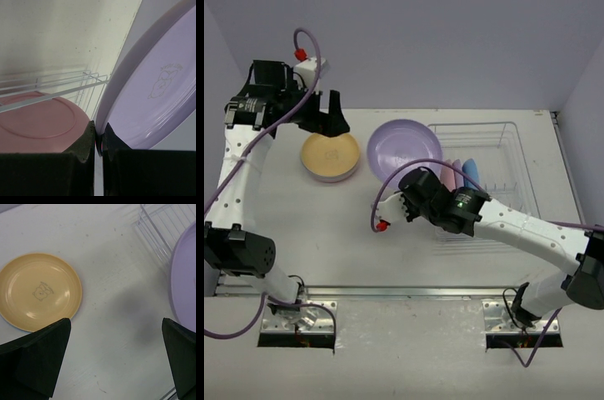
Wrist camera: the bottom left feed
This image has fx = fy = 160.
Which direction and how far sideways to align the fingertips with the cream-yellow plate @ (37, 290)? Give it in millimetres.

Roughly 220 millimetres left for the cream-yellow plate @ (37, 290).

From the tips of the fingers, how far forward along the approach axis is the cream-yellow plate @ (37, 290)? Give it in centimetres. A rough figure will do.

21 centimetres or so.

